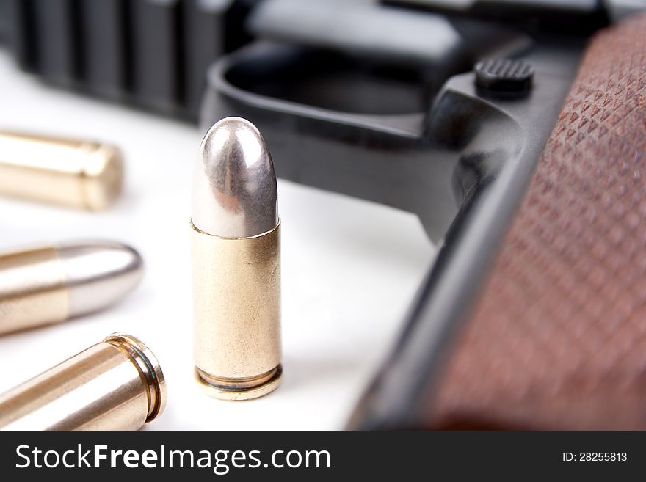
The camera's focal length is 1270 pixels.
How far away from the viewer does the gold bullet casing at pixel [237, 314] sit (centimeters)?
14.3
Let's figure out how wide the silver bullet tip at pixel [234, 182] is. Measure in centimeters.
0.9
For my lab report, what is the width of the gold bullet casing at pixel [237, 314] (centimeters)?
1.0
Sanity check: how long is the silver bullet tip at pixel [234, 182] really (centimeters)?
1.3
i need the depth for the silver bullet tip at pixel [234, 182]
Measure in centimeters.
13.7
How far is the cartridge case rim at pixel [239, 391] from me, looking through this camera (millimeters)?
146
